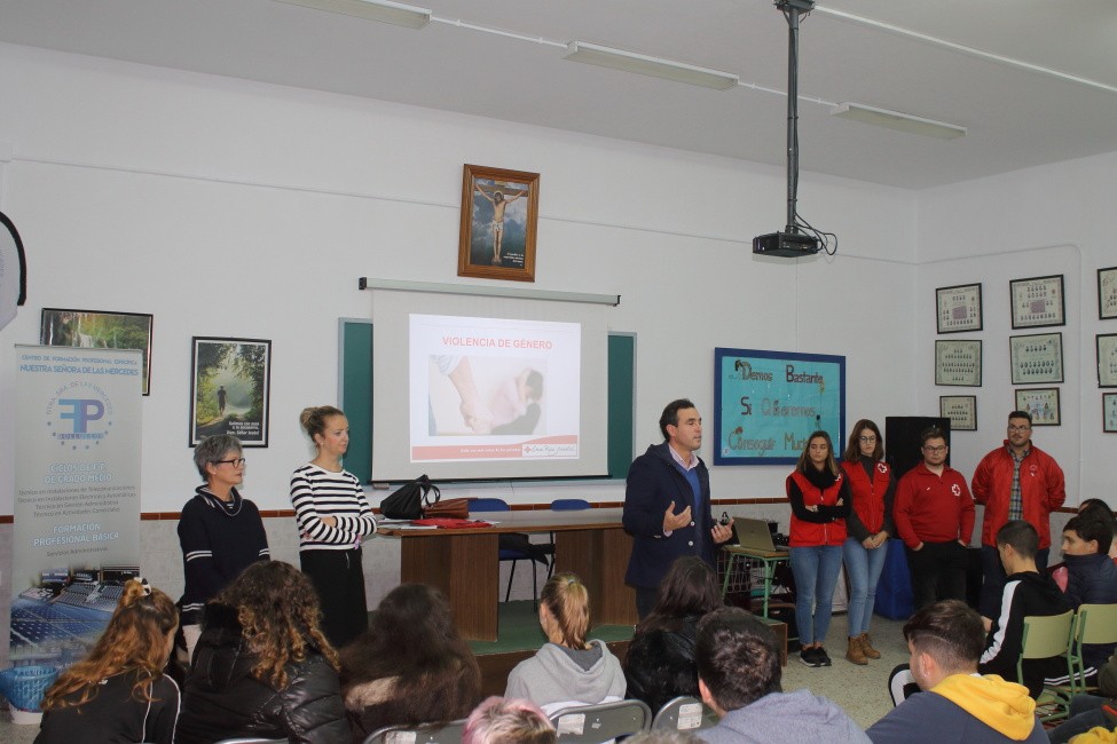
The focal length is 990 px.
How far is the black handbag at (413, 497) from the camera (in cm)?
573.0
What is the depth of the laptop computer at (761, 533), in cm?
646.9
